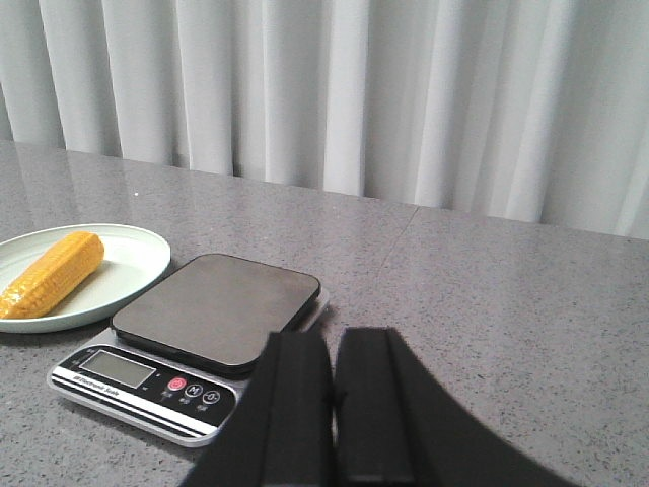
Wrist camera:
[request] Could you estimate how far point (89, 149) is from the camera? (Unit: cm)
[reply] Roughly 94.4cm
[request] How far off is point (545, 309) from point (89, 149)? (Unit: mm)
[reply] Roughly 827mm
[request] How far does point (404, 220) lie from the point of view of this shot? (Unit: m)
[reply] Roughly 0.695m
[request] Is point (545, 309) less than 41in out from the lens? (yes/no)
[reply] Yes
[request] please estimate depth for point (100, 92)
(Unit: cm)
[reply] Roughly 90.5cm
